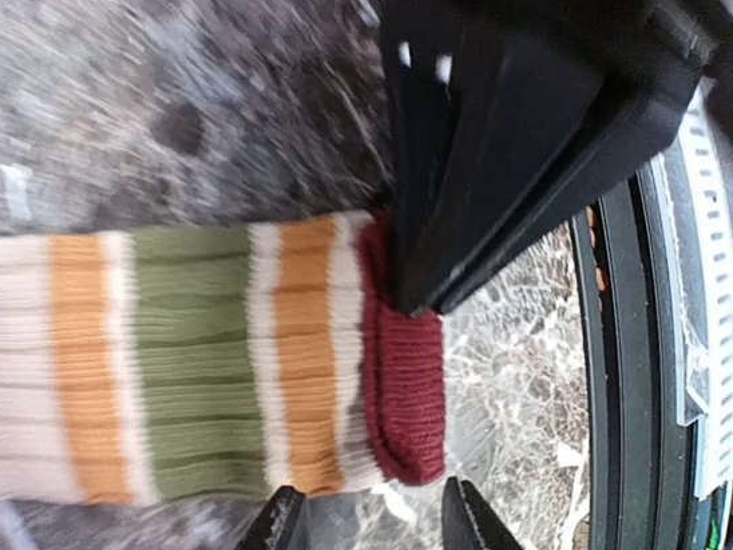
Prompt: Need depth of the spot at column 118, row 273 from the camera.
Response: About 106mm

Prompt: does the camera sit more than 240mm from the spot at column 151, row 494
Return a boolean.
Response: False

Prompt: Need depth of the spot at column 63, row 422 from the camera.
Response: About 101mm

Prompt: How far is the spot at column 118, row 273 away from the spot at column 91, row 503?
Response: About 66mm

Prompt: i need the depth for the spot at column 221, row 107
Response: About 121mm

Prompt: Length of the straight line joining the spot at column 63, row 422 and the spot at column 163, row 471?
Response: About 31mm

Prompt: What's the distance to the spot at column 163, row 471 from the camera position?
Response: About 107mm

Prompt: Can you tell if the spot at column 186, row 376 is more than 300mm away from the camera? Return a boolean.
Response: False

